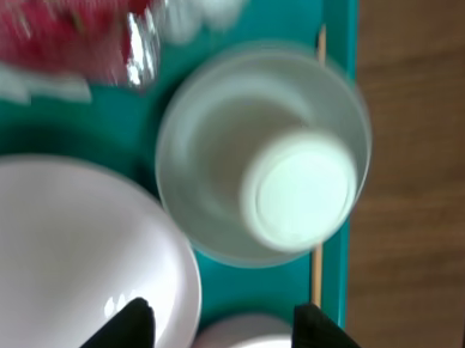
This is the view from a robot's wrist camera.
Input: how much left or right till im lined up with the red wrapper at pixel 7,12
Tell me briefly.
Output: Approximately 9.9 centimetres to the left.
Input: which one closer to gripper, the upturned white cup at pixel 301,191 or the large white plate at pixel 19,275? Tell me briefly.
Output: That would be the upturned white cup.
Input: How much distance separates the camera from the red wrapper at pixel 7,12? Tell me briefly.
Output: Somewhere near 17.8 centimetres.
Input: gripper to the wooden stick at pixel 316,269: go left or go right? Tell me briefly.
Output: Hmm, right.
